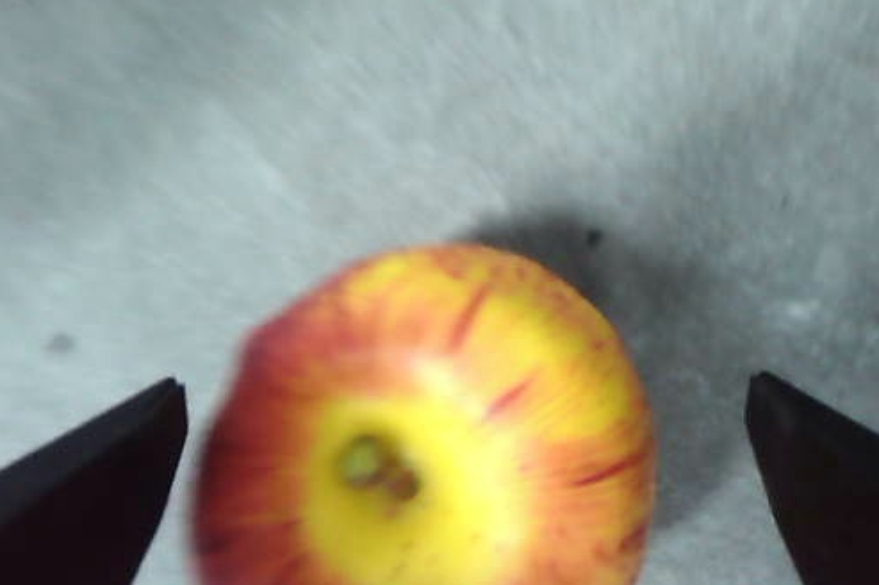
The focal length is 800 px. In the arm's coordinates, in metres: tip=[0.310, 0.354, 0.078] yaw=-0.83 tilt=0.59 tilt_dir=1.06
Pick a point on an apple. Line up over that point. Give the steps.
Apple: pixel (427, 452)
Where the gripper would land: (473, 401)
Error right in the image ≈ -0.003 m
Error up in the image ≈ -0.006 m
Image right, in the arm's axes = (cos(yaw), sin(yaw)) = (cos(-0.83), sin(-0.83)) = (0.675, -0.738)
Image up, in the arm's axes = (-sin(yaw), cos(yaw)) = (0.738, 0.675)
Move = error right × image right + error up × image up = -0.003 × (0.675, -0.738) + (-0.006) × (0.738, 0.675) = (-0.006, -0.002) m
New position = tip + move = (0.310, 0.354) + (-0.006, -0.002) = (0.304, 0.352) m
Length of the move = √((-0.006)² + (-0.002)²) = 0.006 m
Already lined up (within 0.02 m)? 0.006 < 0.02, so yes
